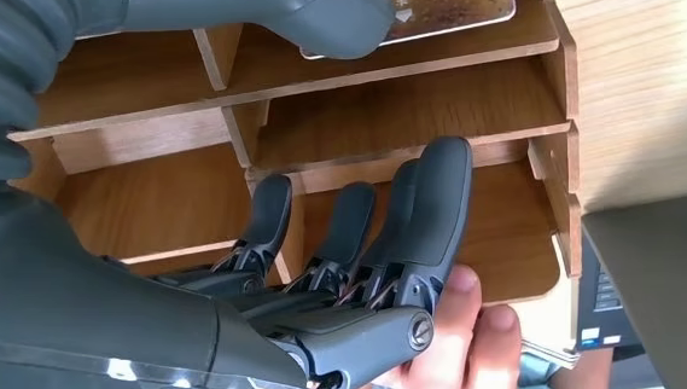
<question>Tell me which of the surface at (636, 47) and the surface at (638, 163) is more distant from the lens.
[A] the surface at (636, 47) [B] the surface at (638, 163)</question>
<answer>[B] the surface at (638, 163)</answer>
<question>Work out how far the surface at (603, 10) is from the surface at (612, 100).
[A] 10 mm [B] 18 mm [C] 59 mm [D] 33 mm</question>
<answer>[C] 59 mm</answer>
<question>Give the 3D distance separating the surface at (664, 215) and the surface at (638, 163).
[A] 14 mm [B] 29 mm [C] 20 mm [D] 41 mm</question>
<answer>[D] 41 mm</answer>
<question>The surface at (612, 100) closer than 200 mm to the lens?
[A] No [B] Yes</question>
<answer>[A] No</answer>
